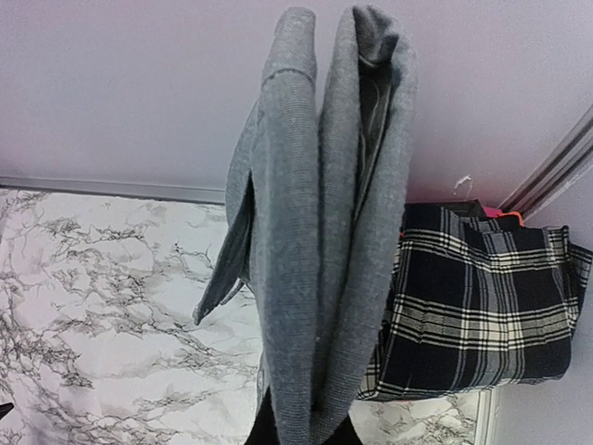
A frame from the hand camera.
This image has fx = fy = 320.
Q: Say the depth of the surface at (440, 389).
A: In camera coordinates, the surface at (440, 389) has a depth of 25.1 cm.
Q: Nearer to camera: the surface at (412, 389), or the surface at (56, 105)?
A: Between the surface at (56, 105) and the surface at (412, 389), the nearer to the camera turns out to be the surface at (412, 389).
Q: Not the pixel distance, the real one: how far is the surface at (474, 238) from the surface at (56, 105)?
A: As the crow flies, the surface at (474, 238) to the surface at (56, 105) is 55.1 cm.
